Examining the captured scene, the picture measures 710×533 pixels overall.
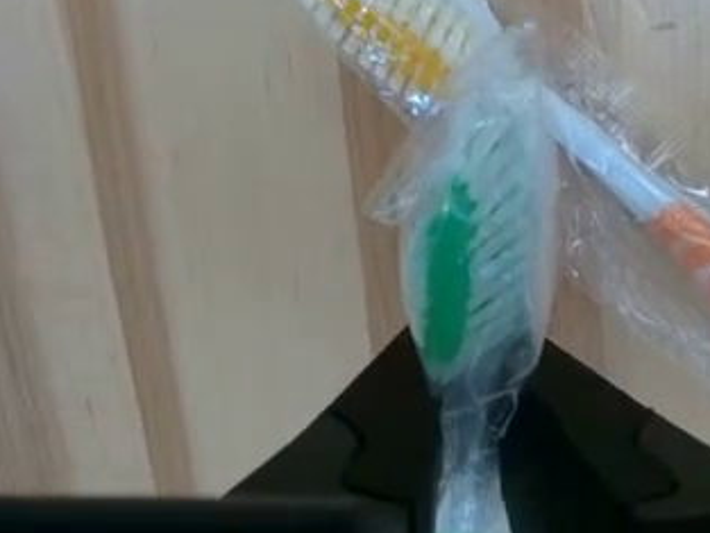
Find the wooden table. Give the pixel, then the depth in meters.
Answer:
[125, 153], 0.122 meters

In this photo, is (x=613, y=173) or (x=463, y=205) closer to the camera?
(x=463, y=205)

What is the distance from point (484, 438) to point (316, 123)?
0.055m

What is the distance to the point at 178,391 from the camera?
134 millimetres

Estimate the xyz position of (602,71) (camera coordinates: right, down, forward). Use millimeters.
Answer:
(37, -29, 108)

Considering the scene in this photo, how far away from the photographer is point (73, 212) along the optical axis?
126mm

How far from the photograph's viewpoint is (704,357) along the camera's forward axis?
4.69 inches

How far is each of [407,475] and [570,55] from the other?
0.237 ft

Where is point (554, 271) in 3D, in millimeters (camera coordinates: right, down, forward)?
(33, 1, 118)

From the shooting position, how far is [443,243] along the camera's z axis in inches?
3.45

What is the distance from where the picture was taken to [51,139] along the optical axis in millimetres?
123

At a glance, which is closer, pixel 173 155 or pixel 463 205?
pixel 463 205

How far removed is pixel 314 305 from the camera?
0.125 metres

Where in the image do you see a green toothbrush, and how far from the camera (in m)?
(452, 275), 0.087 m

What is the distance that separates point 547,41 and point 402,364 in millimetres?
54

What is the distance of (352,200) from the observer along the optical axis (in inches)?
4.68

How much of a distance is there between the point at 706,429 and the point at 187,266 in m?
0.092

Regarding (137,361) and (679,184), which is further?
(137,361)

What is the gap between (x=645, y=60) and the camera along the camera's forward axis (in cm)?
10.6

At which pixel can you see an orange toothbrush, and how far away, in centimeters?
(668, 221), 11.3 centimeters
